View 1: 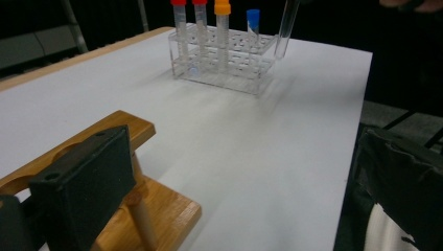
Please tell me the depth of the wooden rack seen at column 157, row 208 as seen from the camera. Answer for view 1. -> 17.9 cm.
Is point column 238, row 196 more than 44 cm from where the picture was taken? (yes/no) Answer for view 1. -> no
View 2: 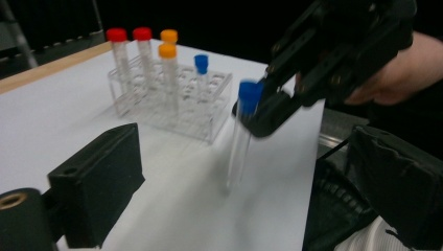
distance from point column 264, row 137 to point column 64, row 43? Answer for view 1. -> The distance is about 187.0 cm.
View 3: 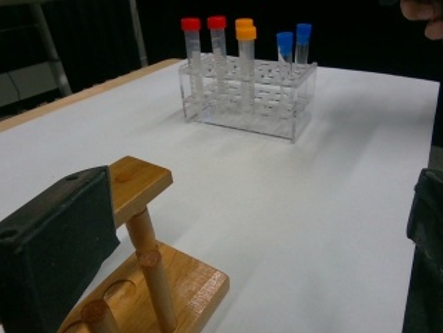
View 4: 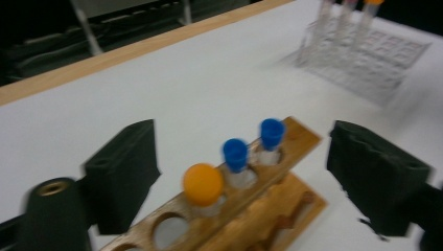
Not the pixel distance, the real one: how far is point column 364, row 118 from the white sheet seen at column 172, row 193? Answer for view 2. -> ~142.2 cm
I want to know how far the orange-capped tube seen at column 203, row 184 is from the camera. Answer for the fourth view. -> Around 11.4 cm.
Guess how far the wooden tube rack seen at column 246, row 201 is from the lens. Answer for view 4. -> Roughly 15.1 cm.
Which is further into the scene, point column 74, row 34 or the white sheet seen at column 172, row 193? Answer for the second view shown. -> That would be point column 74, row 34.
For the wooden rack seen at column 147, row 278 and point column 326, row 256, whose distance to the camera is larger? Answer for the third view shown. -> Looks like point column 326, row 256.
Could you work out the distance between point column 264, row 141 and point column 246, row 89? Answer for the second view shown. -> 18.4 cm or so.
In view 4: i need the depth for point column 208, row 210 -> It's roughly 13.4 cm from the lens.
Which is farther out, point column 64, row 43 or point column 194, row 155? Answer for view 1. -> Point column 64, row 43.
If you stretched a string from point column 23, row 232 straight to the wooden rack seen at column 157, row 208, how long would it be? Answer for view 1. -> Close to 14.1 cm.
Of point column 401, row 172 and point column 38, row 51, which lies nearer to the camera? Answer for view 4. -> Going with point column 401, row 172.
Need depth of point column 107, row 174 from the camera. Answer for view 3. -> It's roughly 8.3 cm from the lens.
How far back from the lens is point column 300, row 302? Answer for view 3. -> Somewhere near 18.6 cm.
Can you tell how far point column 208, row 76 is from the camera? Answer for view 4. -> It's roughly 39.1 cm from the lens.
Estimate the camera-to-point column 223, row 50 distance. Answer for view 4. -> Approximately 45.1 cm.
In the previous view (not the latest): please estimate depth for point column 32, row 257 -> Somewhere near 5.6 cm.
